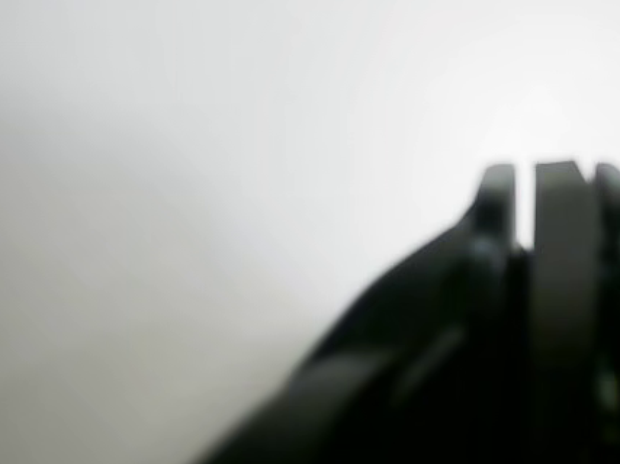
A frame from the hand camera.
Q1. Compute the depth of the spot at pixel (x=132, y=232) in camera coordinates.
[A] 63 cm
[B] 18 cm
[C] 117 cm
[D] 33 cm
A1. B

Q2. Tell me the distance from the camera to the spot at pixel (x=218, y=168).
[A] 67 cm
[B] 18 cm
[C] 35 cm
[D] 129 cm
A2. B

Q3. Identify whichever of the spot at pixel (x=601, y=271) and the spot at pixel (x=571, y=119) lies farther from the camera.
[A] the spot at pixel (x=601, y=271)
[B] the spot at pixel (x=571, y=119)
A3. B

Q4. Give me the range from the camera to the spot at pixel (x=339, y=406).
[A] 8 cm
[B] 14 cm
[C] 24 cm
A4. A

